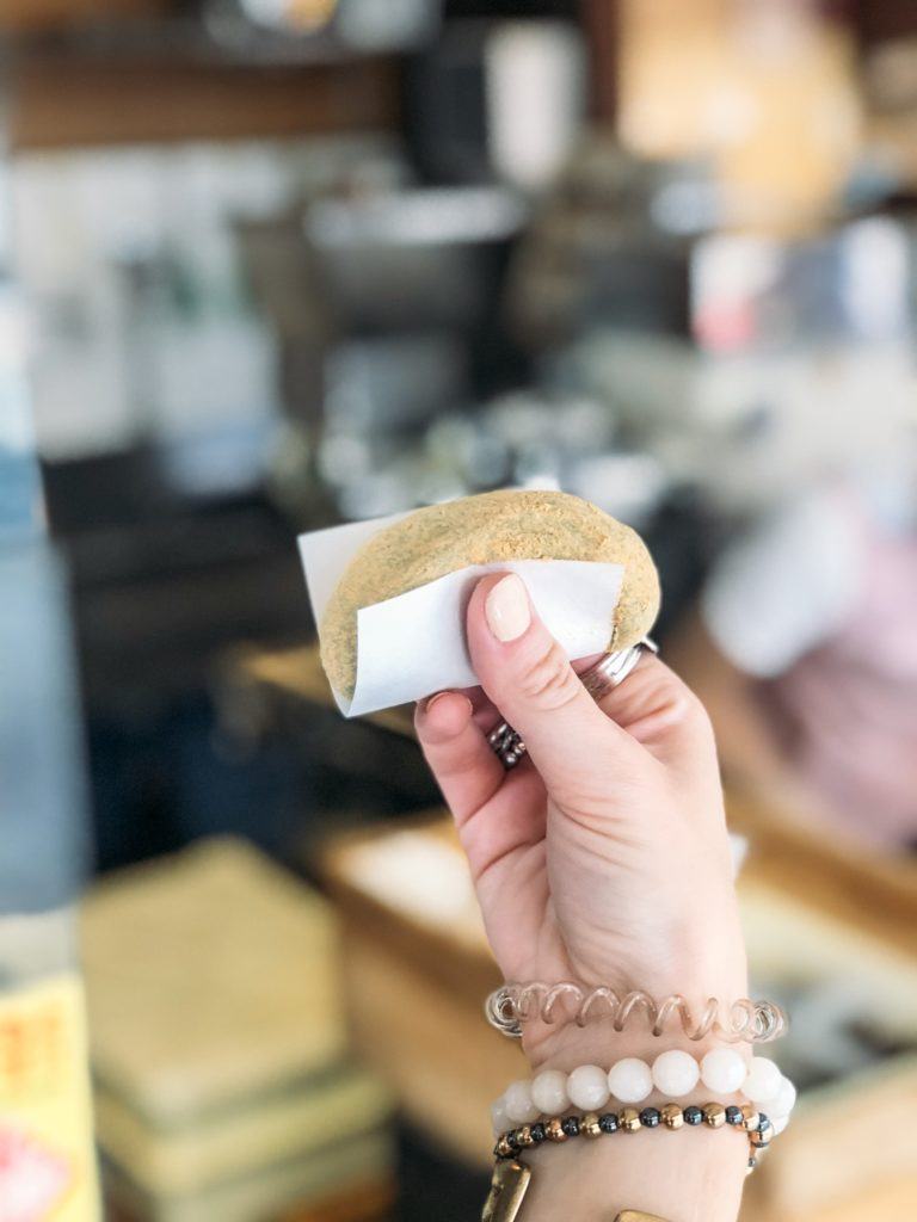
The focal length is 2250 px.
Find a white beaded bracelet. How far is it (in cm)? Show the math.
Pixel: (647, 1080)
Edge pixels: (493, 1105), (786, 1078)
Apparent size = √((786 - 493)² + (1105 - 1078)²) = 294 px
True size ≈ 7.0 cm
Depth = focal length · true size / apparent size = 2250 · 7.0 / 294 = 53.6 cm
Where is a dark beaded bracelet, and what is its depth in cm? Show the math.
Pixel: (641, 1121)
Edge pixels: (499, 1137), (768, 1121)
Apparent size = √((768 - 499)² + (1137 - 1121)²) = 269 px
True size ≈ 6.4 cm
Depth = focal length · true size / apparent size = 2250 · 6.4 / 269 = 53.5 cm
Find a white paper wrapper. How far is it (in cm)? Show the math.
Pixel: (437, 616)
Edge pixels: (319, 623), (615, 606)
Apparent size = √((615 - 319)² + (623 - 606)²) = 296 px
True size ≈ 6.6 cm
Depth = focal length · true size / apparent size = 2250 · 6.6 / 296 = 50.2 cm
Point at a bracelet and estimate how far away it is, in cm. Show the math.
Pixel: (631, 1005)
Edge pixels: (487, 1000), (785, 1022)
Apparent size = √((785 - 487)² + (1022 - 1000)²) = 299 px
True size ≈ 7.2 cm
Depth = focal length · true size / apparent size = 2250 · 7.2 / 299 = 54.2 cm
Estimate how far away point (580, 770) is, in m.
0.521
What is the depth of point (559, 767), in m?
0.521
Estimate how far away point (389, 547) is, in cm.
50.5
